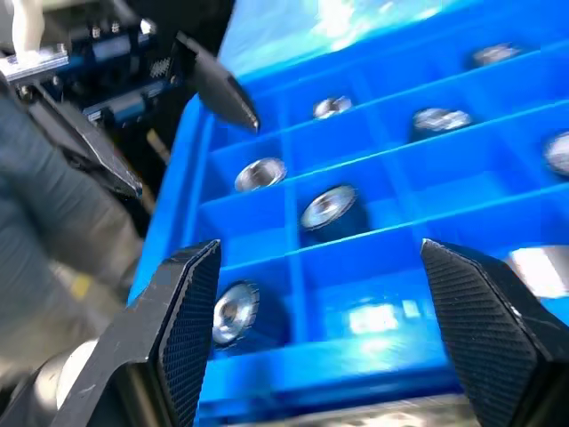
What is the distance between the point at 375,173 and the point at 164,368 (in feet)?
0.50

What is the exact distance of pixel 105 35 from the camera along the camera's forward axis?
0.16 metres

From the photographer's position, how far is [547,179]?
149 mm

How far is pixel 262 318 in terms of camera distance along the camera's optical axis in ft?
0.48

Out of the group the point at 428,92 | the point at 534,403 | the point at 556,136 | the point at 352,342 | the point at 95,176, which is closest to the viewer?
the point at 534,403

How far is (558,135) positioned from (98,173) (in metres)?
0.21

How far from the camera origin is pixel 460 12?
0.22 meters

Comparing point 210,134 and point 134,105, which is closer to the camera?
point 134,105

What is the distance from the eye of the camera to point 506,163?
0.17m

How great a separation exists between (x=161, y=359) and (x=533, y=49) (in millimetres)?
265

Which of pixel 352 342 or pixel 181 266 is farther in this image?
pixel 352 342

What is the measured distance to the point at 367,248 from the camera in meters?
0.16

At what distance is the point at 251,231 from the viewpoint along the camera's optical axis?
0.21 m

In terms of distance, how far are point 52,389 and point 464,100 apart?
0.39m

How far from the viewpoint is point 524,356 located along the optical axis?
0.06m

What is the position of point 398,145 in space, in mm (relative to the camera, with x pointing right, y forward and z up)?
(75, 218, 43)

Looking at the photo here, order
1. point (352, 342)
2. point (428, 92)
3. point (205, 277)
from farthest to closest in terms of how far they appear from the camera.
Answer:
point (428, 92) → point (352, 342) → point (205, 277)

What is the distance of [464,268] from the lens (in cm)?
8.1

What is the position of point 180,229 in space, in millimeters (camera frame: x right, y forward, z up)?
(-50, 178, -8)

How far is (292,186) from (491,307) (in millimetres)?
129

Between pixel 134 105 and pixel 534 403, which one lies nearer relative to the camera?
pixel 534 403

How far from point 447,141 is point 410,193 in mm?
33

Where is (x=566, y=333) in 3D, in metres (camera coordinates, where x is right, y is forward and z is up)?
(0.051, 0.061, -0.021)
